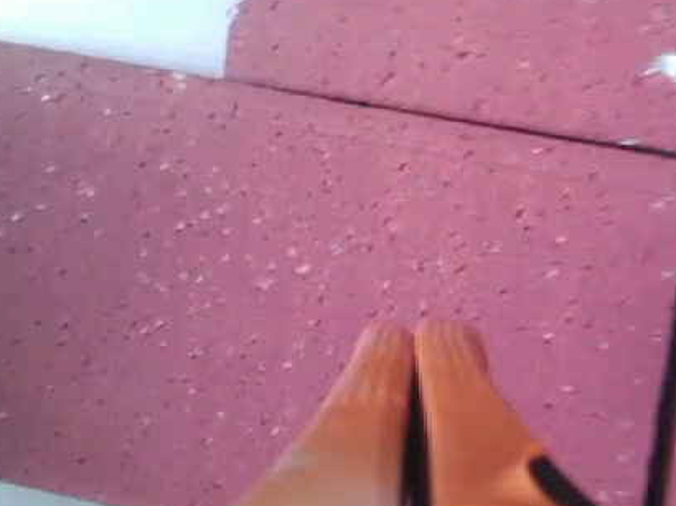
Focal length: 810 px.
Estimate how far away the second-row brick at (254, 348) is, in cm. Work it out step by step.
Actual size ≈ 10.7 cm
Edge pixels: (228, 500), (298, 99)
Size in the image = sqrt((298 - 228)^2 + (500 - 99)^2) = 407 px
Depth = focal length * actual size / size in the image = 810 * 10.7 / 407 = 21.3 cm
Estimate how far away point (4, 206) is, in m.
0.22
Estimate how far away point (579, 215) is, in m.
0.20
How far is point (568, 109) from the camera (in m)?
0.20
